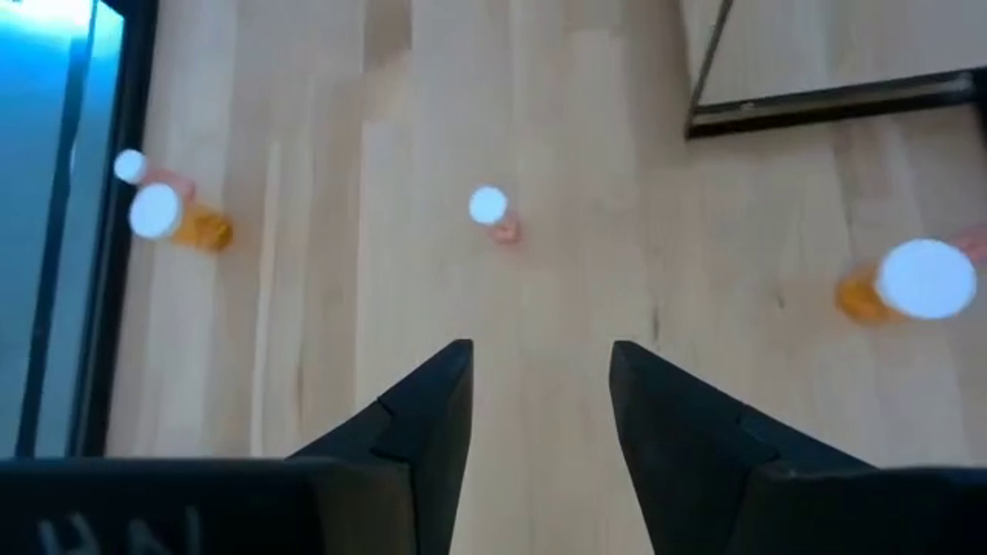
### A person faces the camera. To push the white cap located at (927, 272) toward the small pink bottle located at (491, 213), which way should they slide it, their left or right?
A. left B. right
B. right

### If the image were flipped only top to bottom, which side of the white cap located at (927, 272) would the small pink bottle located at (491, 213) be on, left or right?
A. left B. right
A. left

